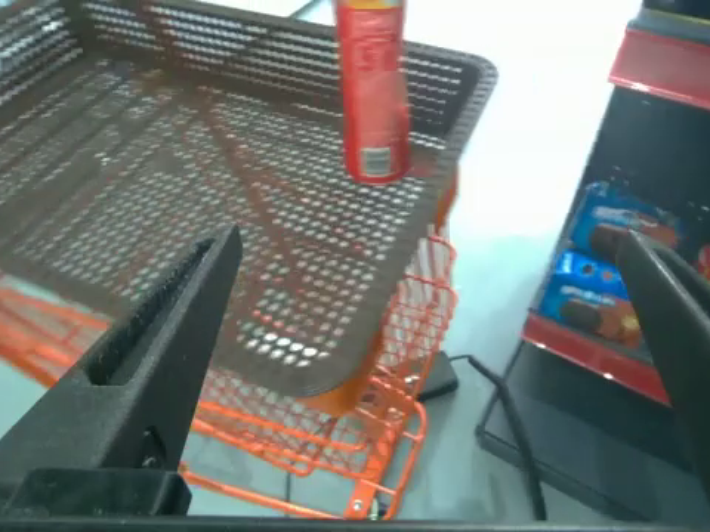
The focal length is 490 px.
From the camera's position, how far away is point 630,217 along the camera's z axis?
664mm

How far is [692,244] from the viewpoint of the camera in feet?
2.123

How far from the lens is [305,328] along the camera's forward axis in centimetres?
37.3

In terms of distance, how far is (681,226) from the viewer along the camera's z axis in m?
0.653

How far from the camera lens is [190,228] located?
0.446 meters

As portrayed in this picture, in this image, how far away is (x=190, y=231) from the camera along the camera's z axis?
1.456 feet
